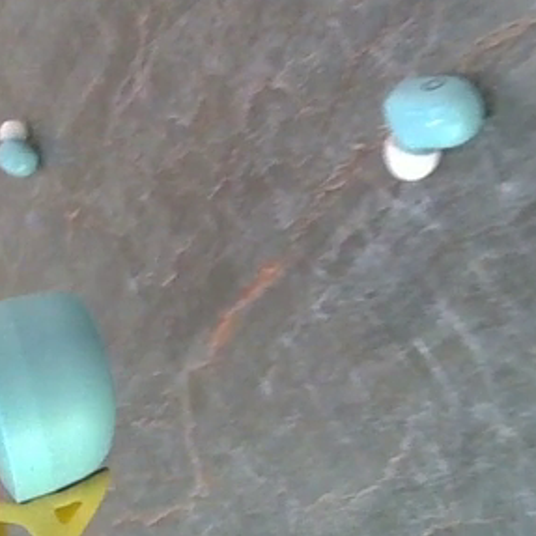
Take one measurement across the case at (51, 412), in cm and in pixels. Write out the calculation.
Physical size ≈ 4.4 cm
Endpoints: (13, 297), (75, 483)
Size in the image = √((75 − 13)² + (483 − 297)²) = 196 px
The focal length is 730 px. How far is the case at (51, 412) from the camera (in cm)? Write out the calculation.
Distance from the camera = focal length × physical size / size in the image = 730 × 4.4 / 196 = 16.4 cm
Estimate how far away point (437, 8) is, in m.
0.160
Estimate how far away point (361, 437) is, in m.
0.199
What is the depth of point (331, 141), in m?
0.190
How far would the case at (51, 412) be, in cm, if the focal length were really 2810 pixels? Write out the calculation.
Distance from the camera = focal length × physical size / size in the image = 2810 × 4.4 / 196 = 63.1 cm
